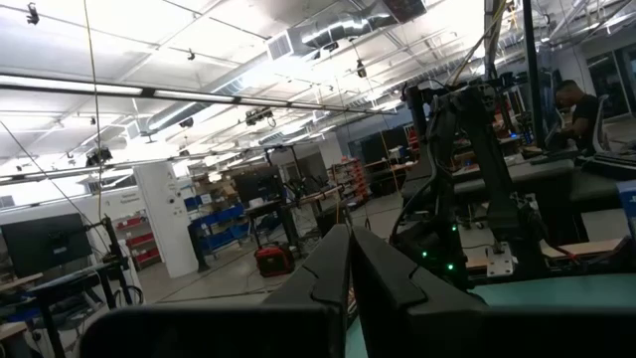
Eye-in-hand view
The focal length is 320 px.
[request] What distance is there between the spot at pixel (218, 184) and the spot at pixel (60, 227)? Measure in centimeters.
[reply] around 274.1 centimeters
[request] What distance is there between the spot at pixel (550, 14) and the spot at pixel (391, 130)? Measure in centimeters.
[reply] around 271.2 centimeters
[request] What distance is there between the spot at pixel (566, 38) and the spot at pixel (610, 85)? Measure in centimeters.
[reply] around 86.8 centimeters
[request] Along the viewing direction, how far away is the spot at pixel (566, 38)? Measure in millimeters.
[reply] around 4497 millimeters
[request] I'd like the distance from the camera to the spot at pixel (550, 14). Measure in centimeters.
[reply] around 450.6 centimeters
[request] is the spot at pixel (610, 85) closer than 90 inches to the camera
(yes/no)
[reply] no
